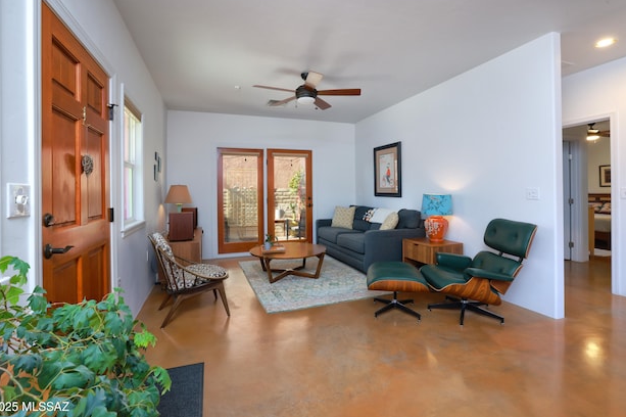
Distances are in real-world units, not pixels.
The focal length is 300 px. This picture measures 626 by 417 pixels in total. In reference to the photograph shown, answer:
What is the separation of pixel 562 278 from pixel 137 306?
421 cm

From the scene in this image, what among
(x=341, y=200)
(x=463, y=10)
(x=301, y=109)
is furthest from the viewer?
(x=341, y=200)

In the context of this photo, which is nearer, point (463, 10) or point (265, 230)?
point (463, 10)

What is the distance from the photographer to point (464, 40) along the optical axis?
307 centimetres

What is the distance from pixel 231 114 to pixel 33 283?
197 inches

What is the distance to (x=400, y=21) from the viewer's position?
8.92 feet

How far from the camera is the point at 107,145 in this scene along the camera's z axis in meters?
2.16

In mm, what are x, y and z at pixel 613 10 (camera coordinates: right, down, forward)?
(2540, -1673, 2569)

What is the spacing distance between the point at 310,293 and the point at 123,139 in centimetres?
251

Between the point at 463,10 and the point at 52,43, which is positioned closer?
the point at 52,43

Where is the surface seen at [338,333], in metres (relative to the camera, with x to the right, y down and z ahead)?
(0.22, 1.09, 2.61)

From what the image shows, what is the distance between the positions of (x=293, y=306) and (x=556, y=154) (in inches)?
119

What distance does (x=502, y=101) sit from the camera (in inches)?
135

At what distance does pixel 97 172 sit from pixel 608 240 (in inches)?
328

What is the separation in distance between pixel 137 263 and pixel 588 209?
23.4ft

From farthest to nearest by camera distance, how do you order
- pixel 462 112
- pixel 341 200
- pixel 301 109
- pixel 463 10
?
pixel 341 200
pixel 301 109
pixel 462 112
pixel 463 10

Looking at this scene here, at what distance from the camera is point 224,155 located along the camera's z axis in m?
5.79

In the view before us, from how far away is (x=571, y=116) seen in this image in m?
3.86

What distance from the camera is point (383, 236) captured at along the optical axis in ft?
14.1

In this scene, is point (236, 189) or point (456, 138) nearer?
point (456, 138)

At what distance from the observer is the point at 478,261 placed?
10.5 feet

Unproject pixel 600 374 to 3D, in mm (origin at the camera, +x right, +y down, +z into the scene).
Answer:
(1905, 1099, 2008)

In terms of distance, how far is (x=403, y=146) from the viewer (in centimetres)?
509
